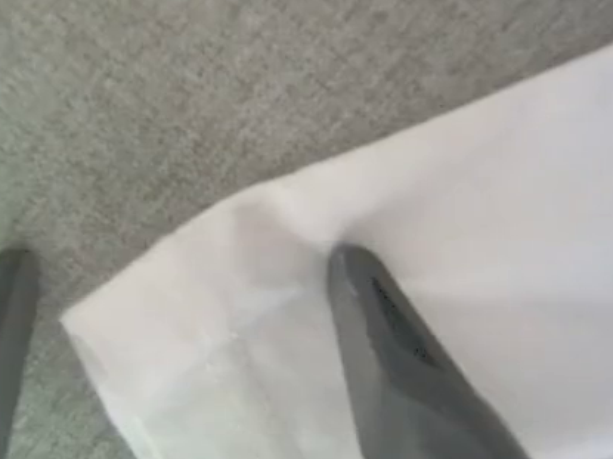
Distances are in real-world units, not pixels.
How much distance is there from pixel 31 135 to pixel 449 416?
0.057 metres

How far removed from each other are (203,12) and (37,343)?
0.160ft

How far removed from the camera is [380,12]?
89mm

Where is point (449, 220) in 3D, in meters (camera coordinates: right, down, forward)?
(0.018, -0.001, 0.099)

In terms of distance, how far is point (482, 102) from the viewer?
0.095m

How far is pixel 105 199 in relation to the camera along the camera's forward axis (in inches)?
3.61

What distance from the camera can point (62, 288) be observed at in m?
0.094

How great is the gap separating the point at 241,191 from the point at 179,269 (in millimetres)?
14

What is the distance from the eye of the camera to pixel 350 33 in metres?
0.089

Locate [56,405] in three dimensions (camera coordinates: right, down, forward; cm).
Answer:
(-3.4, 2.4, 9.8)

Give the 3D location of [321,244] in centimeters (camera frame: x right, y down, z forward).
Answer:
(0.2, 0.2, 9.9)

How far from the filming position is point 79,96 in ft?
0.279

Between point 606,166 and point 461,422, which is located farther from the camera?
point 606,166

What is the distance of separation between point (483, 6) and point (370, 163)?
0.078 ft

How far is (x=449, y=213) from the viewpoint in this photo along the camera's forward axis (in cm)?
9.9

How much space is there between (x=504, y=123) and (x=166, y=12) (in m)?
0.045

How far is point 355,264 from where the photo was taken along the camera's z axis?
9.5 centimetres

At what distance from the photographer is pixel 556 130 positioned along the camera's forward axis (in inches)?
3.81

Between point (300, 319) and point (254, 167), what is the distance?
0.89 inches

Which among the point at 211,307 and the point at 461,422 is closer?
the point at 461,422
